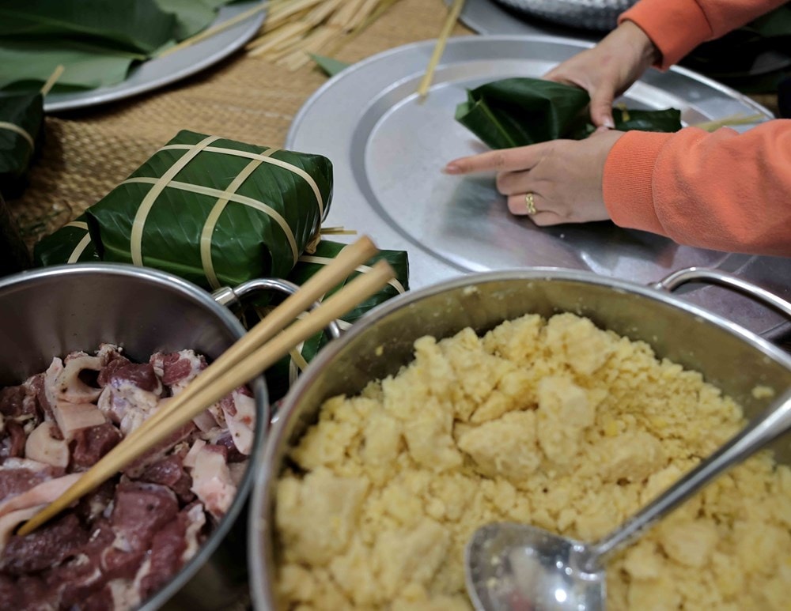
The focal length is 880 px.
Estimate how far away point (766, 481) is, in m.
0.40
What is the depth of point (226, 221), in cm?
48.1
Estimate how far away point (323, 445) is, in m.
0.38
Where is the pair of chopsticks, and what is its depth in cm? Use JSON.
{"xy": [239, 363], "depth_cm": 38.7}
